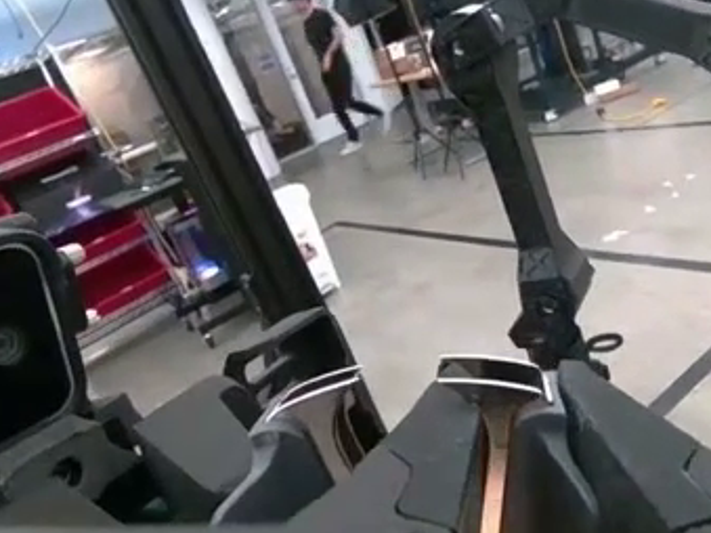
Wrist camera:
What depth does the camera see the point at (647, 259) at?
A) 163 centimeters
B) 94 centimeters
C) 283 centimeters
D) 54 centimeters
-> C)
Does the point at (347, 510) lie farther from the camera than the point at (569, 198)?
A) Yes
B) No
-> B)
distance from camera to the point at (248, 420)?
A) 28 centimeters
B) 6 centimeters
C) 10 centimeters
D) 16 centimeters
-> D)
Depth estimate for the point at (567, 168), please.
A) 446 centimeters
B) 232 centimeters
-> A)
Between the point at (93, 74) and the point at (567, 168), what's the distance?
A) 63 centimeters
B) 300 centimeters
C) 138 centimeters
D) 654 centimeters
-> B)
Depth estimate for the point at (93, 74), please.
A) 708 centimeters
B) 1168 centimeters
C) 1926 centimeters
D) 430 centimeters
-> D)
